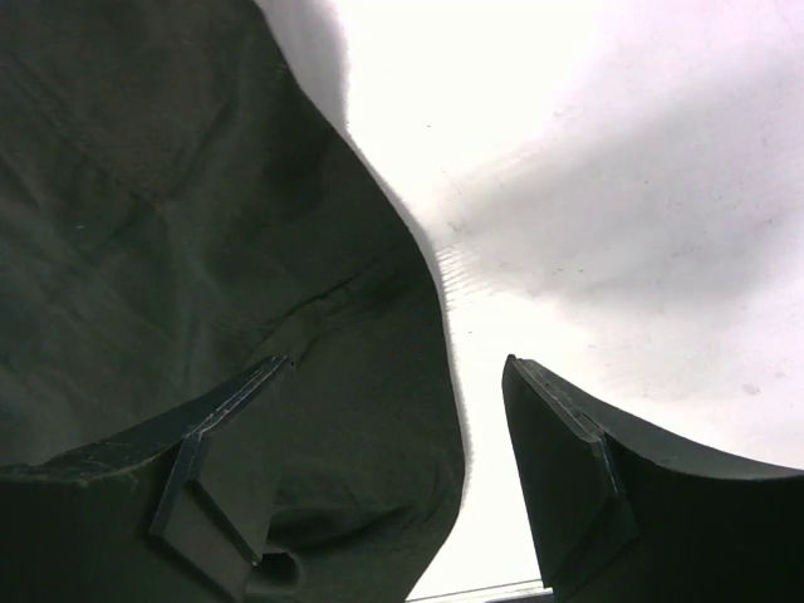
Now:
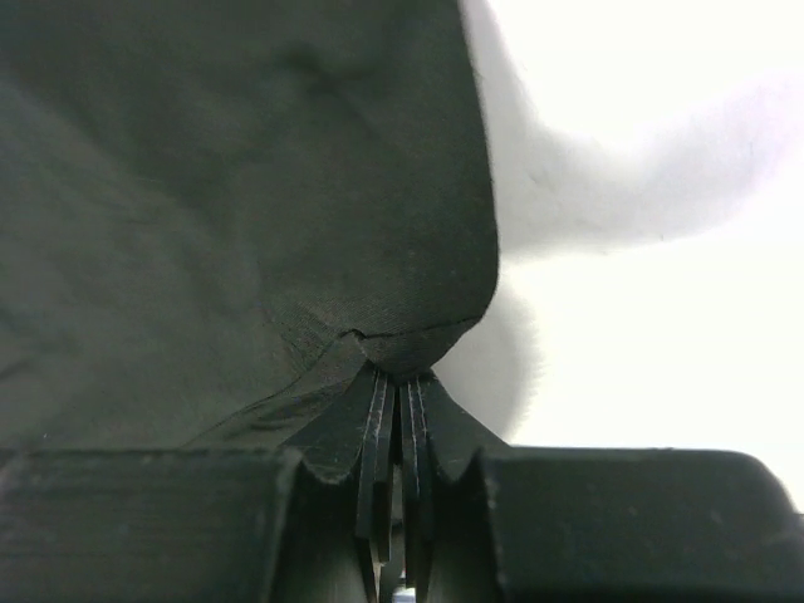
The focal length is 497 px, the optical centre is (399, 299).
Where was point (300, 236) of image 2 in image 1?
[226, 301]
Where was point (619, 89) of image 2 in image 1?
[508, 132]
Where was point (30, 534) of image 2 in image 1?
on the gripper
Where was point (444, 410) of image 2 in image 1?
on the gripper
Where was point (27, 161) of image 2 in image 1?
out of view
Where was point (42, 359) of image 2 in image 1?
out of view
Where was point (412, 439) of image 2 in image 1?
on the gripper
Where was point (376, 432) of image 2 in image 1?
on the gripper
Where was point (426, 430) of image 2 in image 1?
on the gripper
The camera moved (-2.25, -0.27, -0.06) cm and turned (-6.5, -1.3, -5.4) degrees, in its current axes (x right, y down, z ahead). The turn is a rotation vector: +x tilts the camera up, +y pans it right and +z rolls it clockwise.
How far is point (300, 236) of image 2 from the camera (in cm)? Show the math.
In image 1: (226, 301)
Lens distortion: small
Without the rotation = (226, 301) rotated by (6.5, 1.3, 5.4) degrees = (240, 229)
Disparity in x = 240 − 300 = -60 px
Pixels from centre = 240 − 399 = -159 px
Depth = (focal length × move right − pixels from centre × move ahead) / disparity = (497 × (-2.25) − (-159) × (-0.06)) / (-60) = (-1118.25 − 9.54) / (-60) = -1127.79 / (-60) = 18.8 cm
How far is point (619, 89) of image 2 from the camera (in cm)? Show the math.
In image 1: (508, 132)
Lens distortion: small
Without the rotation = (508, 132) rotated by (6.5, 1.3, 5.4) degrees = (544, 78)
Disparity in x = 544 − 619 = -75 px
Pixels from centre = 544 − 399 = 145 px
Depth = (focal length × move right − pixels from centre × move ahead) / disparity = (497 × (-2.25) − 145 × (-0.06)) / (-75) = (-1118.25 − (-8.7)) / (-75) = -1109.55 / (-75) = 14.8 cm
